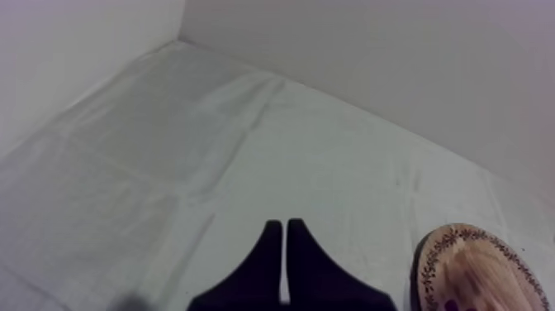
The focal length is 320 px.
(1) Along the viewing direction, how far away is the point at (165, 246)? (Unit: centimetres) Answer in JSON.
Solution: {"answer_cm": 30.3}
(2) Figure out the depth difference between the point at (310, 180) and the closer point at (26, 282)
(Unit: centimetres) Answer in JSON.
Solution: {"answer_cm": 23.7}
(3) how far away is the point at (263, 77) from the camera in this shot
(Unit: centimetres) Answer in JSON.
Solution: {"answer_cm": 64.1}
(4) I need to know if the point at (166, 236) is closer than 14 centimetres to the camera. Answer in JSON.
Solution: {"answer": false}
(5) What's the front-to-back distance from the point at (25, 27) to the point at (463, 292), relative to the camera? (Unit: centimetres) Answer in JSON.
Solution: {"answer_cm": 8.5}
